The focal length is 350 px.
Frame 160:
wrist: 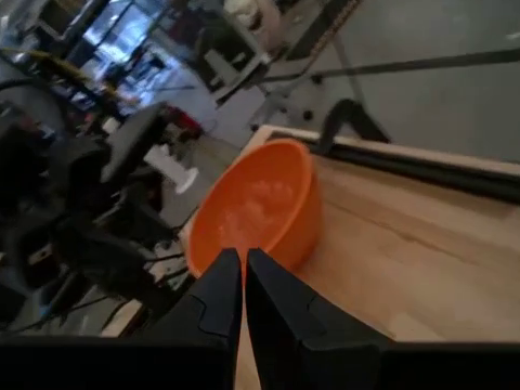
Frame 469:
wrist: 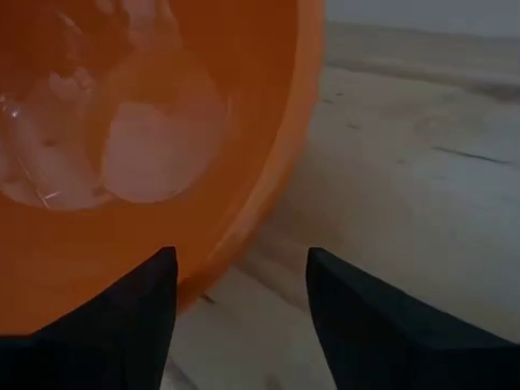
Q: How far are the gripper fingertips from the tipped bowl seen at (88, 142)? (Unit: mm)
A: approximately 144 mm
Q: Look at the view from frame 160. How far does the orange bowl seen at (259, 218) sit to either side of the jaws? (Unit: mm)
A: 63 mm to the right
